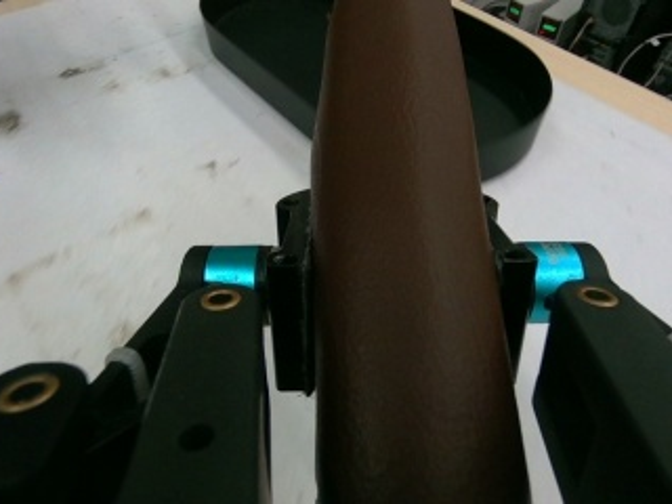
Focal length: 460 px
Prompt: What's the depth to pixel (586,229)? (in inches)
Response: That's 9.5 inches.

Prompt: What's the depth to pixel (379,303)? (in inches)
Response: That's 3.1 inches.

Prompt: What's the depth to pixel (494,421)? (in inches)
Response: That's 2.8 inches.

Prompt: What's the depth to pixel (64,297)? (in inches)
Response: That's 8.8 inches.

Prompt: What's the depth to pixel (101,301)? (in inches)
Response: That's 8.7 inches.

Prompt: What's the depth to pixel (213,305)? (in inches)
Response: That's 3.0 inches.

